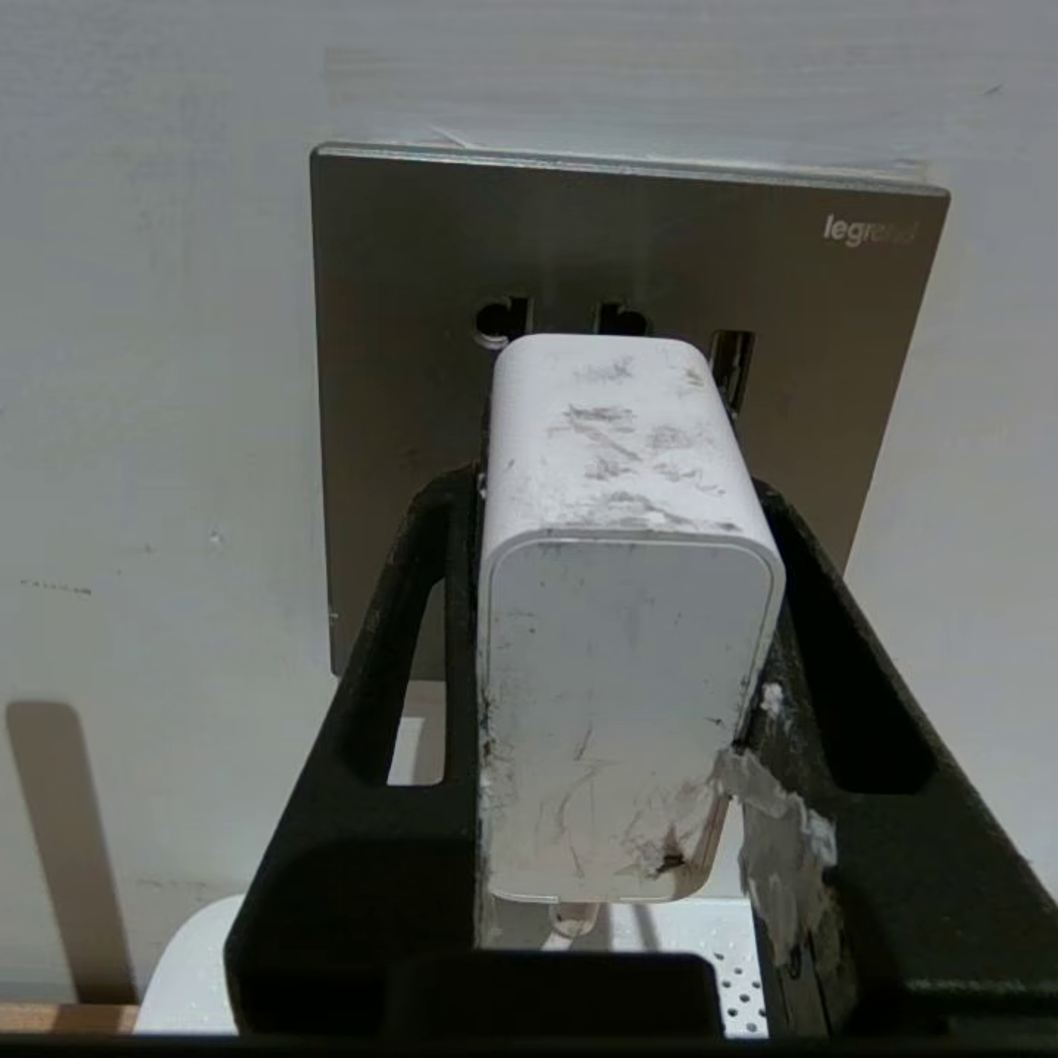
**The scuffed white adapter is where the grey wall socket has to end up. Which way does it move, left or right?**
Right

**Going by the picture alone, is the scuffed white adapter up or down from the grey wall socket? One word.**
Down

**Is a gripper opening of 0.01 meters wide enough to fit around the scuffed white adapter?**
No

